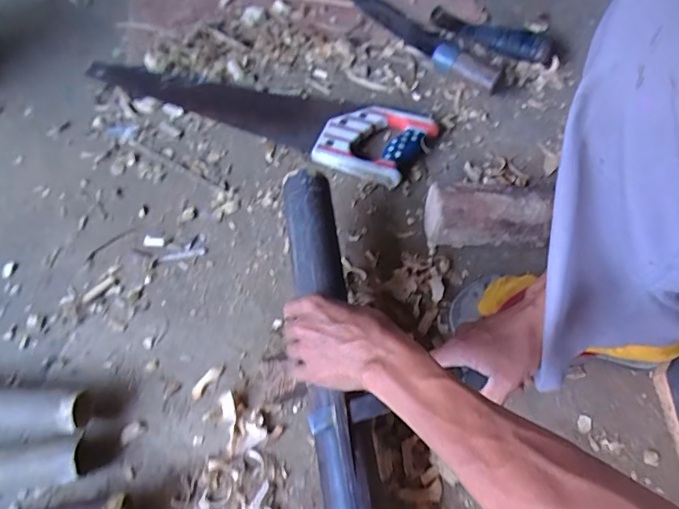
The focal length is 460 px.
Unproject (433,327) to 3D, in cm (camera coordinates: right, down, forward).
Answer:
(10.9, 8.5, 53.8)

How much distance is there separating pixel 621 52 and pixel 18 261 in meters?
0.657

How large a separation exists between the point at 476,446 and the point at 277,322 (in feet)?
1.064

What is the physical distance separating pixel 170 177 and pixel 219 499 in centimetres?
40.3

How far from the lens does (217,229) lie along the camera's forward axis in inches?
23.55

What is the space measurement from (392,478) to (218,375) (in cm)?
21.6

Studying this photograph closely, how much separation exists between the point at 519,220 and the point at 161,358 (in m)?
0.434

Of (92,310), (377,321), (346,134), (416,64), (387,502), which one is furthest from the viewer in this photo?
(416,64)

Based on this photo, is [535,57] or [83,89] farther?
[83,89]

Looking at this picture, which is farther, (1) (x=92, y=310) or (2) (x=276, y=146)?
(2) (x=276, y=146)

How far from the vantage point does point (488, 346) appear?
1.308 feet

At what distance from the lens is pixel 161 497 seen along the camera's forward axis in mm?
467

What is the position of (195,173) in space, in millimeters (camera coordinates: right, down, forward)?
(-196, -110, 633)

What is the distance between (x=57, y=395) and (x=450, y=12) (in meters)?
0.737

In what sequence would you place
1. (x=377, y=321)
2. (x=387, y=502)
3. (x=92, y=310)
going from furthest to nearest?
(x=92, y=310) > (x=387, y=502) > (x=377, y=321)

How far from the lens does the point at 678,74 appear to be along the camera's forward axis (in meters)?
0.171

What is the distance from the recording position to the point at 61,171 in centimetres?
63.8

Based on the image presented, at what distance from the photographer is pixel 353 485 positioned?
0.408 meters

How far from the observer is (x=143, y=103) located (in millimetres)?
696

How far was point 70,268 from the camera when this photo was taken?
0.580 m

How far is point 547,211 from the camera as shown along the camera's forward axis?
0.523 meters

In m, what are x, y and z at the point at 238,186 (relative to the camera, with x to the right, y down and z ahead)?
(-0.135, -0.091, 0.620)

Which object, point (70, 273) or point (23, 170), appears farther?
point (23, 170)
